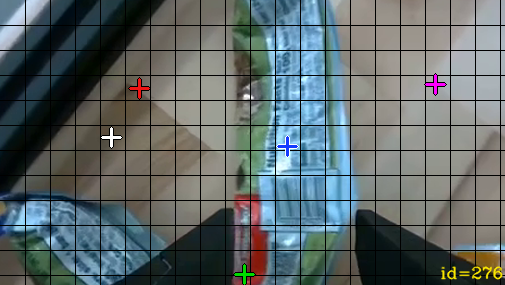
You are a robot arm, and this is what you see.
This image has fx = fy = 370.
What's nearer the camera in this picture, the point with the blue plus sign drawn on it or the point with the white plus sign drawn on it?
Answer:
The point with the blue plus sign drawn on it.
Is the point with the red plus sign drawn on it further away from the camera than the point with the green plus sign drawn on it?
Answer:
Yes.
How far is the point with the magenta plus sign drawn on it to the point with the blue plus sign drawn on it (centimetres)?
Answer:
Approx. 6.8 centimeters.
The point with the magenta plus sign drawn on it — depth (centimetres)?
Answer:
Approx. 13.6 centimeters.
